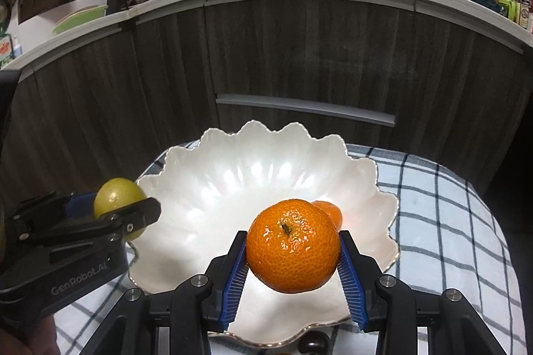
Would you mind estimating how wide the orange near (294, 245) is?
Approximately 0.042 m.

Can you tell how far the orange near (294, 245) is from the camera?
Somewhere near 0.092 m.

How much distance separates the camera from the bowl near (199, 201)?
Roughly 0.290 m from the viewpoint.

